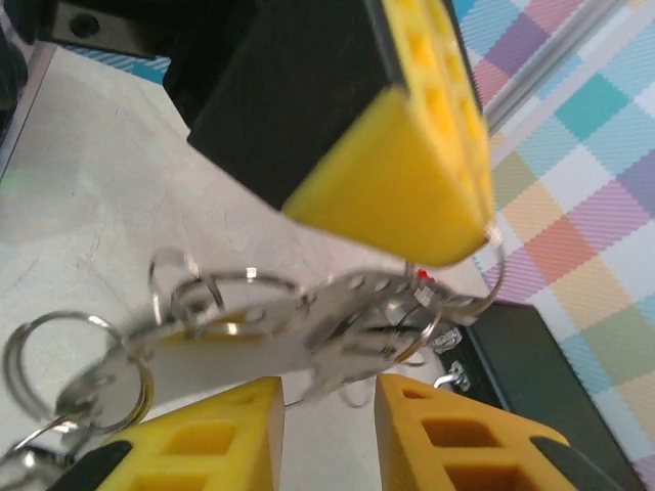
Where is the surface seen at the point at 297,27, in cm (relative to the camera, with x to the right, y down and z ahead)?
(-0.5, -4.0, 7.3)

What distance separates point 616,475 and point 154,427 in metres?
0.58

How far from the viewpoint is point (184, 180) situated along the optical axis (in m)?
0.48

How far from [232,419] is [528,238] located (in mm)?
755

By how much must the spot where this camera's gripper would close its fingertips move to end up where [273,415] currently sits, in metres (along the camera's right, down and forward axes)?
(-0.011, -0.001, -0.012)

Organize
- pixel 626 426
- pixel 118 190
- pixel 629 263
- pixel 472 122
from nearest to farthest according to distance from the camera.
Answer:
1. pixel 472 122
2. pixel 118 190
3. pixel 626 426
4. pixel 629 263

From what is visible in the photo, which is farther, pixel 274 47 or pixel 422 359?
pixel 422 359

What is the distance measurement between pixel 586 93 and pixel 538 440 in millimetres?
803

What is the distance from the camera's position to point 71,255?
0.35 m

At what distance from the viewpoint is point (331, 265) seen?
527 millimetres

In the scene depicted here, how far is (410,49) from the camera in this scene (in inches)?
3.10

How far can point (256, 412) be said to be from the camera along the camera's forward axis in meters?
0.07

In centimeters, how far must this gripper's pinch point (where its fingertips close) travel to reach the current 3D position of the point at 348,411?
33.4

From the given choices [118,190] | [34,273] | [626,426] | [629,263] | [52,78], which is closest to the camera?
[34,273]

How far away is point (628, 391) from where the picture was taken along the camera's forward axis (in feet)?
1.81

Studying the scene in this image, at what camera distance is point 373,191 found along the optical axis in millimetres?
76

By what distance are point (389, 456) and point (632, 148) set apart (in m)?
0.73

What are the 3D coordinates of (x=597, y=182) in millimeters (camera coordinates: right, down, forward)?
(441, -104, 641)

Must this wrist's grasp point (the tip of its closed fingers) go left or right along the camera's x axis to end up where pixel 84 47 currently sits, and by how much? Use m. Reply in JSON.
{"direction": "left", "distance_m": 0.058}

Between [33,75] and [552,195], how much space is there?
30.51 inches

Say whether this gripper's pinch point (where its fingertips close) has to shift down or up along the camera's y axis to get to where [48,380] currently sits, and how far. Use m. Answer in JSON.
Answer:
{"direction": "down", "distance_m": 0.059}

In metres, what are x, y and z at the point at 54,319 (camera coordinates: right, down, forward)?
(-0.207, 0.056, 0.308)

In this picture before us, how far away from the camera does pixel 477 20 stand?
0.66 metres

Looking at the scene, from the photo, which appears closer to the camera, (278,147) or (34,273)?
(278,147)

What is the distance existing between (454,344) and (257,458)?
47.2 cm

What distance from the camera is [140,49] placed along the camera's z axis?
0.327 feet

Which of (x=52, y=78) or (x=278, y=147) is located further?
(x=52, y=78)
